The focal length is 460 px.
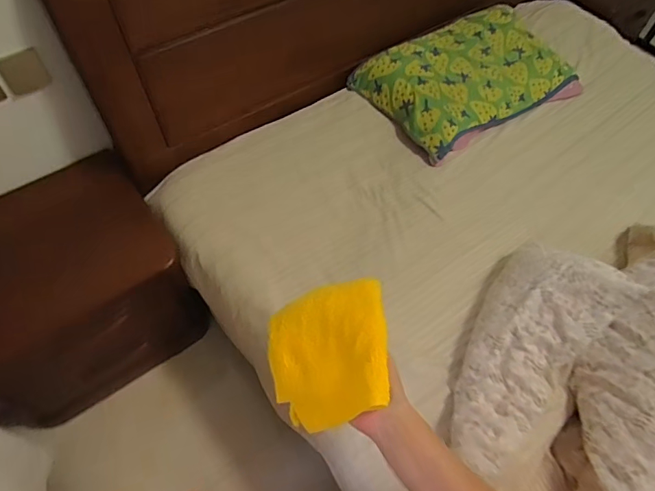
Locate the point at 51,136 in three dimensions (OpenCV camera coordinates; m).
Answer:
(-0.698, -0.273, 1.163)

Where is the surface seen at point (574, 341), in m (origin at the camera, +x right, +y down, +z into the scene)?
(0.502, 0.197, 0.928)

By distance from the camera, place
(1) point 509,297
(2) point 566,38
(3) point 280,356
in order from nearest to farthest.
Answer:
(3) point 280,356
(1) point 509,297
(2) point 566,38

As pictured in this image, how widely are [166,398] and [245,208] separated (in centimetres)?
59.5

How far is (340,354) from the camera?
51.8 cm

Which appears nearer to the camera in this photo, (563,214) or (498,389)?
(498,389)

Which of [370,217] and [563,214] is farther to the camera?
[563,214]

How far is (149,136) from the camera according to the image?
1183mm

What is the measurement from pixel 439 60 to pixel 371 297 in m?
1.13

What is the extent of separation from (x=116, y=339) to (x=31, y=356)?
0.20m

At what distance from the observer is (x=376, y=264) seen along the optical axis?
1.18 metres

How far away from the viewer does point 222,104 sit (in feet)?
4.21

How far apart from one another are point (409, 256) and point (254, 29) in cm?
72.4

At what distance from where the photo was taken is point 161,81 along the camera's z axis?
112.9 cm

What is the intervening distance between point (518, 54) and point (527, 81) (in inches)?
4.29

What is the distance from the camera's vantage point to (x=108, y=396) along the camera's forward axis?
1.28 metres

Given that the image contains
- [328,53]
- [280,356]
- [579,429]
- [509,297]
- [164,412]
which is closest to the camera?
[280,356]

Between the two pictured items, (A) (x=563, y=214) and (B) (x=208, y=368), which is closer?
(B) (x=208, y=368)

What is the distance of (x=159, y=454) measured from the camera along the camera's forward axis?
125.2 cm

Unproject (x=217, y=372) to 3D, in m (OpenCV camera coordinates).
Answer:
(-0.325, 0.376, 1.343)

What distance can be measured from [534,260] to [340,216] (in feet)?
1.59

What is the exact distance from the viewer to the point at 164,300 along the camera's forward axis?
4.059 feet

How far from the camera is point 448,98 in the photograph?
1.35m
